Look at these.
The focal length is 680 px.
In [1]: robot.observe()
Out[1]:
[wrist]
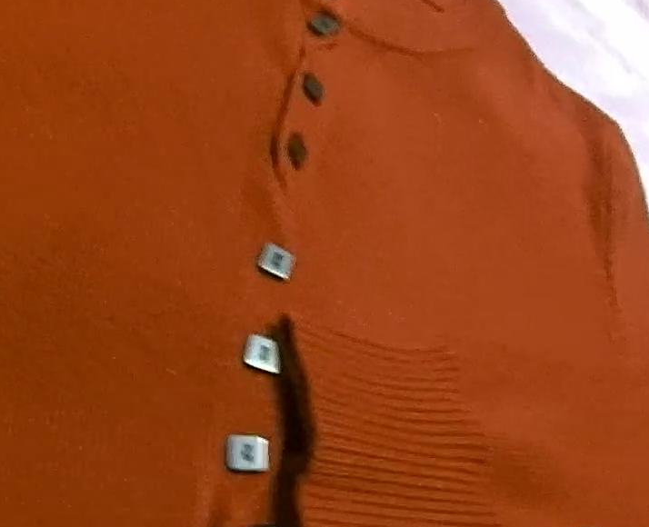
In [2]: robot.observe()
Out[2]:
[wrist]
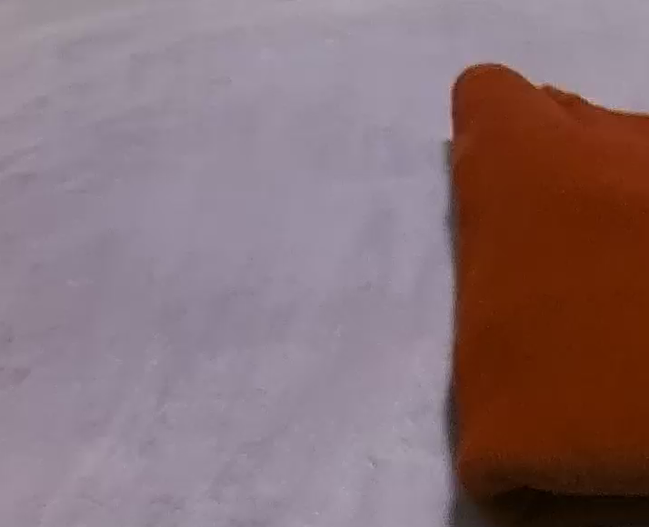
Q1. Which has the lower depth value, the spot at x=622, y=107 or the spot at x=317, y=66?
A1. the spot at x=622, y=107

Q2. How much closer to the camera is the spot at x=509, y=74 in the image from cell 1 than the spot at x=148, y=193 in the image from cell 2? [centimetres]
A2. 7.1 centimetres

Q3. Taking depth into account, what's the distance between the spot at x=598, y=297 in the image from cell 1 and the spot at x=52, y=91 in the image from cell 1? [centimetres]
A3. 24.4 centimetres

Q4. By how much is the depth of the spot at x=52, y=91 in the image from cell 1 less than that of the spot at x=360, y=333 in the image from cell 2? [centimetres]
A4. 13.4 centimetres

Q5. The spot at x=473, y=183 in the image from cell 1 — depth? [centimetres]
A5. 26.9 centimetres

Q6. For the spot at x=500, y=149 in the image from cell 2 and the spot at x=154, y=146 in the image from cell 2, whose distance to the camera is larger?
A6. the spot at x=154, y=146 in the image from cell 2

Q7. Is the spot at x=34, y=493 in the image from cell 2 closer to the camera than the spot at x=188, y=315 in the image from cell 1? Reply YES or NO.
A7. NO

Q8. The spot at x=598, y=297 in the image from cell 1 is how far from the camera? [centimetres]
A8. 29.5 centimetres

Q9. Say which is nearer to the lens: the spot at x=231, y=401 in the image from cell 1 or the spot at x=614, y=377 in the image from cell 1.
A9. the spot at x=231, y=401 in the image from cell 1

